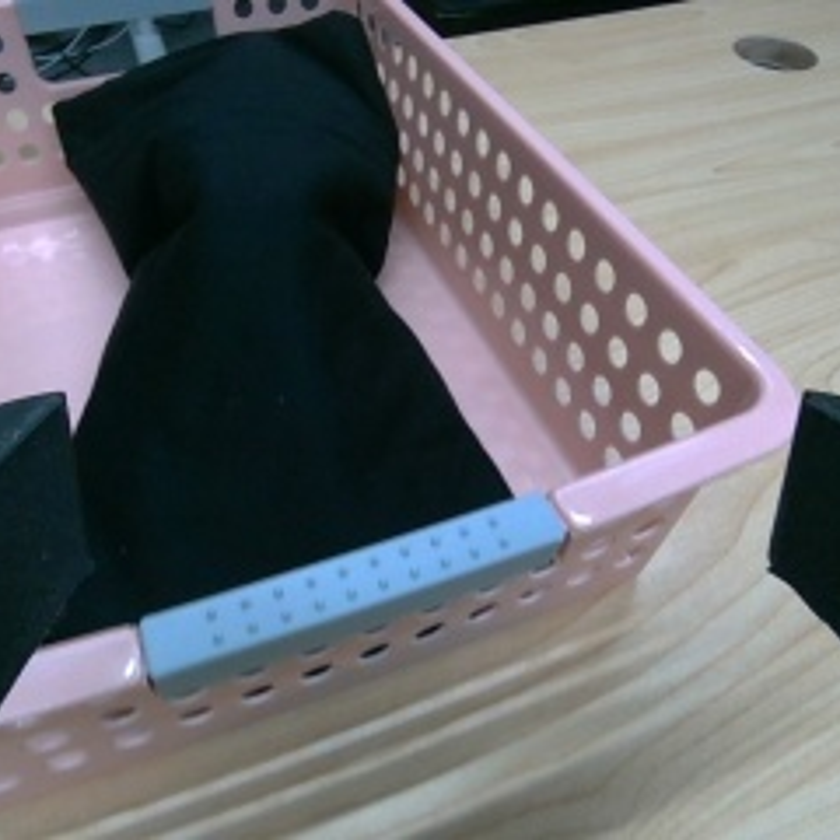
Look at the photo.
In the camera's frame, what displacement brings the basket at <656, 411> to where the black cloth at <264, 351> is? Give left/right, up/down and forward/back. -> Left by 10.7 cm, up by 1.6 cm, back by 0.1 cm
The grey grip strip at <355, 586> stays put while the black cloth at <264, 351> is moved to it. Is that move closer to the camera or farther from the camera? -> Closer
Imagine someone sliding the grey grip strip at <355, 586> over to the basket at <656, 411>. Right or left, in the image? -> Right
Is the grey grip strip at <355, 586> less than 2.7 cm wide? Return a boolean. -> True
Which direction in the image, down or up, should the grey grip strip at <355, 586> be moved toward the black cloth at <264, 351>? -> Up
